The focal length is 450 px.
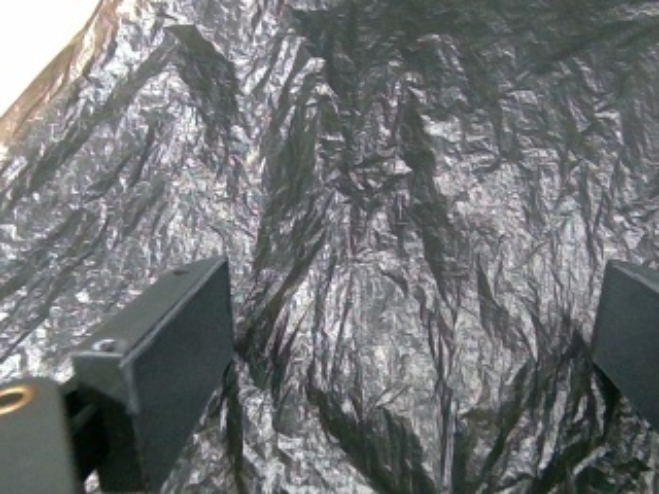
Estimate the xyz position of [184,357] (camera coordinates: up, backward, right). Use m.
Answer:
(-0.018, -0.077, -0.024)

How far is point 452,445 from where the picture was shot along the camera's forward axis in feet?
0.289

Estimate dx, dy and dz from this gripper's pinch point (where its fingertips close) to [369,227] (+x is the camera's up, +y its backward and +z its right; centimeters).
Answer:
(1.2, -0.9, -0.8)

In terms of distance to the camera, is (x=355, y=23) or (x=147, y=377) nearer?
(x=147, y=377)

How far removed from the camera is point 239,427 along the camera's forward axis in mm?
96

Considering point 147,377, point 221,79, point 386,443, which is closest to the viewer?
point 147,377

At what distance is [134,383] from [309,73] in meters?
0.129

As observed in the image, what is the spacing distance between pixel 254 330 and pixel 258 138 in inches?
2.65

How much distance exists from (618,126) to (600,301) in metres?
0.072

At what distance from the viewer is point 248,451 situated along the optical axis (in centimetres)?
9.4

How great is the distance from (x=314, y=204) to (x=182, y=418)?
0.224 ft

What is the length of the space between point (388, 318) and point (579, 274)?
0.154ft

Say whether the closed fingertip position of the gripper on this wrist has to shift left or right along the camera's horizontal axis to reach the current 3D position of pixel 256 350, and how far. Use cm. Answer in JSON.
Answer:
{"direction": "left", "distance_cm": 3.5}

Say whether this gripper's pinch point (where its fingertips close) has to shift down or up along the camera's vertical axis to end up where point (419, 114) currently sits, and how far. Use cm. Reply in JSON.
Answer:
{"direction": "up", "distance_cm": 5.0}

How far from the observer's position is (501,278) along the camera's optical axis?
0.344ft

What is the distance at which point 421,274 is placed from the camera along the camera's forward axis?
0.360 feet

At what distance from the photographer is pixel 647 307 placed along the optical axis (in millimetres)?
75

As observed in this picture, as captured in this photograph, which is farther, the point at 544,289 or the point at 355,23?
the point at 355,23

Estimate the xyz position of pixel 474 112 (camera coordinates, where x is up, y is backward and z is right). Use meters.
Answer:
(0.044, -0.143, 0.048)

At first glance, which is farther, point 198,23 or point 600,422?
point 198,23

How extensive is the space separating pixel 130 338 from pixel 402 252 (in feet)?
0.223

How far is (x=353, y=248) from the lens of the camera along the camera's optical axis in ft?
0.385

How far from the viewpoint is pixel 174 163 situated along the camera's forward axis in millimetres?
146

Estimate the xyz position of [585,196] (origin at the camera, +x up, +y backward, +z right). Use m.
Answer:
(0.014, -0.115, 0.069)

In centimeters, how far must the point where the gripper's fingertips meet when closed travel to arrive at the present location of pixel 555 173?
5.4

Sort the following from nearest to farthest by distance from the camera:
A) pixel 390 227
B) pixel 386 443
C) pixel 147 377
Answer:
pixel 147 377, pixel 386 443, pixel 390 227

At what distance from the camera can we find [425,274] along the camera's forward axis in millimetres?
109
